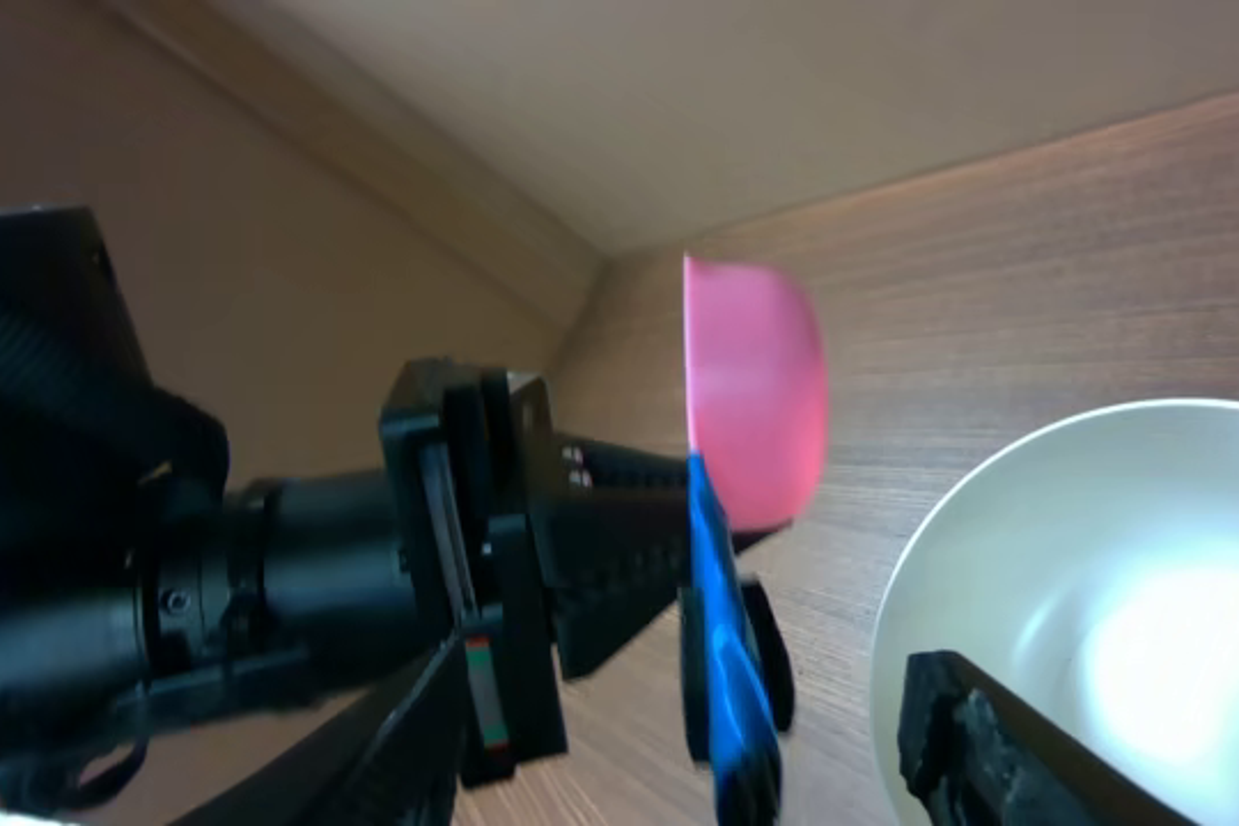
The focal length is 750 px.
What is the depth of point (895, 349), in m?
0.494
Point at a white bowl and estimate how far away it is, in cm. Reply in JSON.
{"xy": [1171, 565], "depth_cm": 26.1}
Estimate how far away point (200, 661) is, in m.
0.166
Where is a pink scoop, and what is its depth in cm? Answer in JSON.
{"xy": [753, 340], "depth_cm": 16.7}
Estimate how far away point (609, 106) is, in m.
0.672
